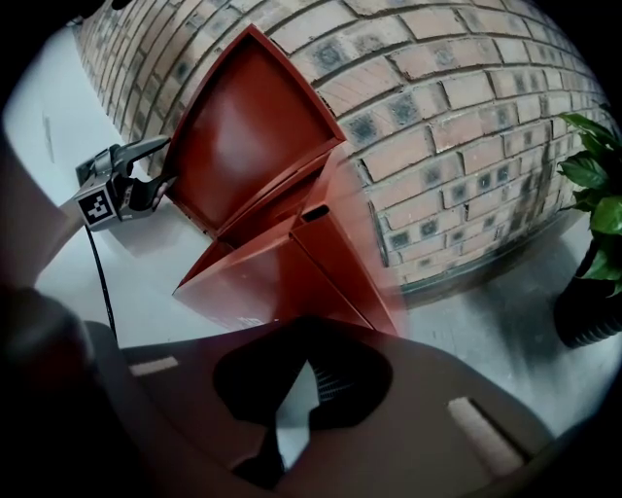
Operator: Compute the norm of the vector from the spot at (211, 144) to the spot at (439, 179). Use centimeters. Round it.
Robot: The segment joining the spot at (211, 144) and the spot at (439, 179) has a length of 43 centimetres.
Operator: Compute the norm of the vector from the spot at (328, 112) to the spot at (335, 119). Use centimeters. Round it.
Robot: The segment joining the spot at (328, 112) and the spot at (335, 119) has a length of 5 centimetres.
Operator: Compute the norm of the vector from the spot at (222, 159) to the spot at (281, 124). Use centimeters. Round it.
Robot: The segment joining the spot at (222, 159) and the spot at (281, 124) has a length of 13 centimetres.
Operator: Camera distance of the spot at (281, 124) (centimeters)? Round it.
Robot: The spot at (281, 124) sits 18 centimetres from the camera.
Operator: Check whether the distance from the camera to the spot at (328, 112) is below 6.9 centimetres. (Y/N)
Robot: N
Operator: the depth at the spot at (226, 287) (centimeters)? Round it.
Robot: In this image, the depth of the spot at (226, 287) is roughly 11 centimetres.
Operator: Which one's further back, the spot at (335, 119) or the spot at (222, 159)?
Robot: Between the spot at (335, 119) and the spot at (222, 159), the more distant from the lens is the spot at (222, 159).
